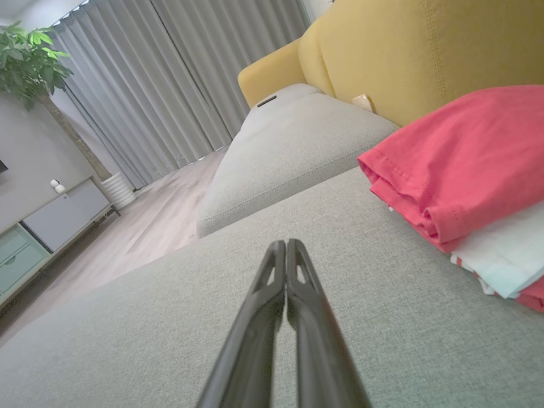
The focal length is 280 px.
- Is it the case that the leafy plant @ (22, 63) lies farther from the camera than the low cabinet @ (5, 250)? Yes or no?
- Yes
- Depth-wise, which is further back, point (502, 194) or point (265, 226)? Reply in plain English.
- Point (265, 226) lies farther out.
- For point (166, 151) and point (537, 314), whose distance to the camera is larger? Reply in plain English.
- Point (166, 151) is the farther one.
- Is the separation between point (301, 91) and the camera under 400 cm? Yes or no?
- Yes
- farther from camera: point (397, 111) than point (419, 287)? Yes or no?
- Yes
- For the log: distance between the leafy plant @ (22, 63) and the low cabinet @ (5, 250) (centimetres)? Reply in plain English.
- Roughly 186.3 cm.
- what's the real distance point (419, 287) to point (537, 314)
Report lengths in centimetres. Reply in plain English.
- Best guess: 6.6 cm.
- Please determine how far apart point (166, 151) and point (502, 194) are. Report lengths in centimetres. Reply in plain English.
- Straight line: 409.6 cm.
